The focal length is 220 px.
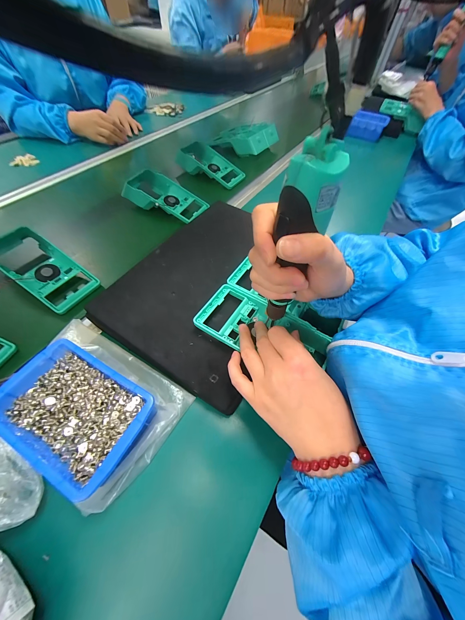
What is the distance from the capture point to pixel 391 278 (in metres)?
0.230

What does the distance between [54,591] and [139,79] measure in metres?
2.791

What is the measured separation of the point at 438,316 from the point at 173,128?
0.955 meters

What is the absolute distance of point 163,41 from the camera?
1.647 m

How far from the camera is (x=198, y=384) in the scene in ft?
0.867

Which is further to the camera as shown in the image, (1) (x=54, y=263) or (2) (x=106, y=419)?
(1) (x=54, y=263)

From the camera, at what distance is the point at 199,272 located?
367mm

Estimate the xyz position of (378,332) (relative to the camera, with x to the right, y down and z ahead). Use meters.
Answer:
(0.146, 0.022, 0.222)

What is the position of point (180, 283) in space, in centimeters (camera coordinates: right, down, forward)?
(-8.2, -4.1, 34.9)

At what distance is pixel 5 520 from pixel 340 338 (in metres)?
0.354

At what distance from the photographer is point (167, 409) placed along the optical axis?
26.6cm

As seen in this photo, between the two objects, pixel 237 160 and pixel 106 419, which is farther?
pixel 237 160

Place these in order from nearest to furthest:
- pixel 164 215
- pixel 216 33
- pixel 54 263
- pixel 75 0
1. pixel 54 263
2. pixel 164 215
3. pixel 75 0
4. pixel 216 33

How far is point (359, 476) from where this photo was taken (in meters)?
0.174

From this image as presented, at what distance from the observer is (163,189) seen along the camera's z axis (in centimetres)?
52.4

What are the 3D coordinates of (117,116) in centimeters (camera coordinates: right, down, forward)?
(-36.3, -61.1, 70.2)

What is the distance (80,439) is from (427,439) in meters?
0.302

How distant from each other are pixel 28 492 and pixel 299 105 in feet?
5.316

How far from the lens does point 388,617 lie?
143 mm

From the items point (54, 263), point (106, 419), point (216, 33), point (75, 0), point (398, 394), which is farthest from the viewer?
point (216, 33)

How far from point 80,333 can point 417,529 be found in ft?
1.248

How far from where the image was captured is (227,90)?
146.1 centimetres

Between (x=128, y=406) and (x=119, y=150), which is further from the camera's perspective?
(x=119, y=150)
